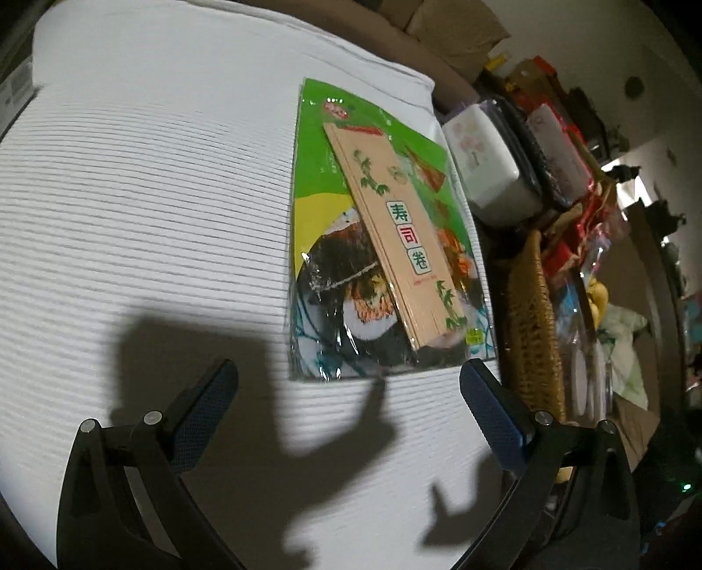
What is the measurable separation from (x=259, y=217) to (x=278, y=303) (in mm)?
54

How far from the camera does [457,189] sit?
1.024ft

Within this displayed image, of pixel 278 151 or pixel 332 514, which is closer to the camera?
pixel 332 514

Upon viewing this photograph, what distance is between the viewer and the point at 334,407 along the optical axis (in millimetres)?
142

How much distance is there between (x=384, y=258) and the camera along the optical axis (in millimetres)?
194

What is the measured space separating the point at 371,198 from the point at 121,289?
0.597ft

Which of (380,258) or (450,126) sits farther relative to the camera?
(450,126)

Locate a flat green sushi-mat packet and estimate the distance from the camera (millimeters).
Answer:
(386, 237), 202 millimeters

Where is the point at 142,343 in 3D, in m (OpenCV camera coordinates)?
(-0.095, 0.028, 0.097)

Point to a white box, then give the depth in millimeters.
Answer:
(487,167), 284 millimeters

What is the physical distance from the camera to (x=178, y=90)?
0.142 m

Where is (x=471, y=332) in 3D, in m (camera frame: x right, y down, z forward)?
(0.116, 0.046, 0.234)

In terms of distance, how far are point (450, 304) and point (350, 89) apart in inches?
10.80

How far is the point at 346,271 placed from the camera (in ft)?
0.567

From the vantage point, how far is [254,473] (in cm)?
10.4

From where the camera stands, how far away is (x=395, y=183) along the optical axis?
233 mm

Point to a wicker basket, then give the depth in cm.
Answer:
(533, 325), 21.7 cm

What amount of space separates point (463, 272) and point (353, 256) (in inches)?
5.28

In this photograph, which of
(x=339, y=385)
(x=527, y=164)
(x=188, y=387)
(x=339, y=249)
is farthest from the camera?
(x=527, y=164)

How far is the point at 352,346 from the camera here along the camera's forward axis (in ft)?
0.517
